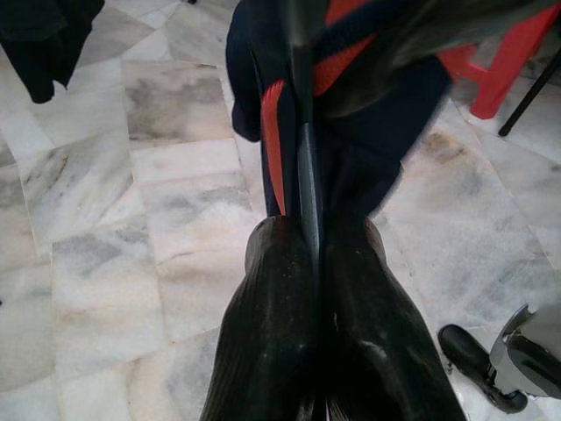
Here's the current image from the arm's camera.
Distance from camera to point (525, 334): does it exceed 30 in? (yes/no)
no

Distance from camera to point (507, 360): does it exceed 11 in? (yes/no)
yes

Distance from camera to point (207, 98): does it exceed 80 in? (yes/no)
no

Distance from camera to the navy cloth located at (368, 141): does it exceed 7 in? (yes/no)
no

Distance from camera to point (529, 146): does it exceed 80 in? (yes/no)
no

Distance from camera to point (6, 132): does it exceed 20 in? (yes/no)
yes

